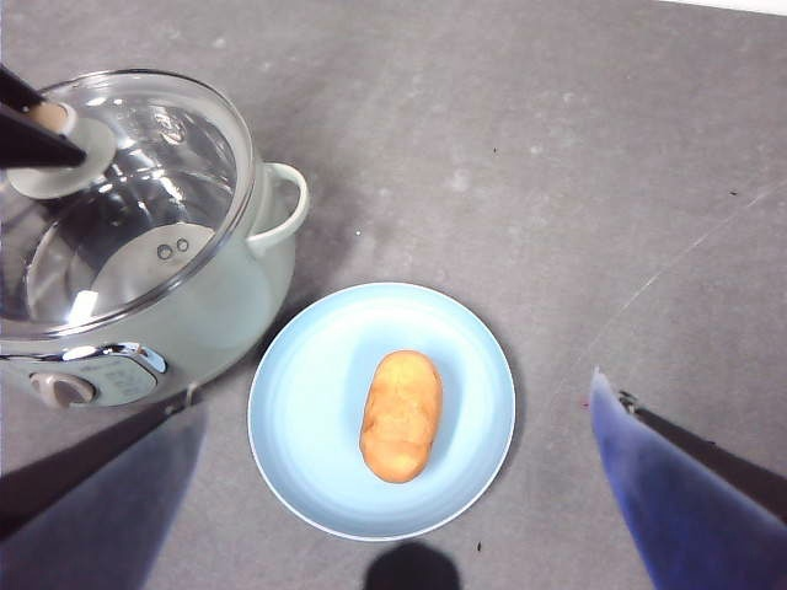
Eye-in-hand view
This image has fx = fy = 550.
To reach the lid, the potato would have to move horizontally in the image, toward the left.
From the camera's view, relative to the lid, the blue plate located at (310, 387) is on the right.
